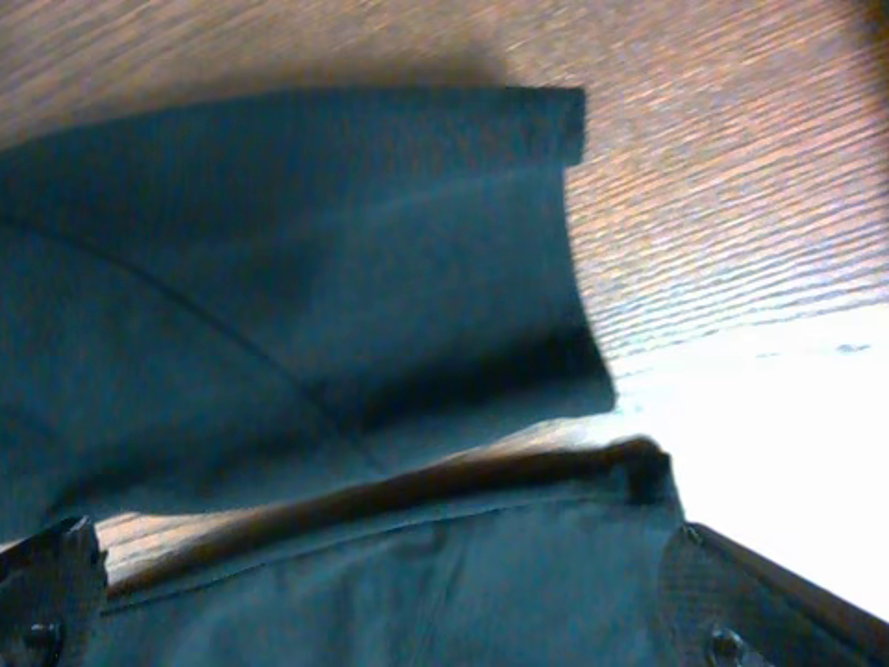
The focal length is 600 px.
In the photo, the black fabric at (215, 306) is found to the left of the gripper.
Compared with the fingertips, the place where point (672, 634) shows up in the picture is lower.
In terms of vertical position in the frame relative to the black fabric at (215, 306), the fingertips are further down.
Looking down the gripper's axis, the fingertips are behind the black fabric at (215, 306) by 0.115 meters.
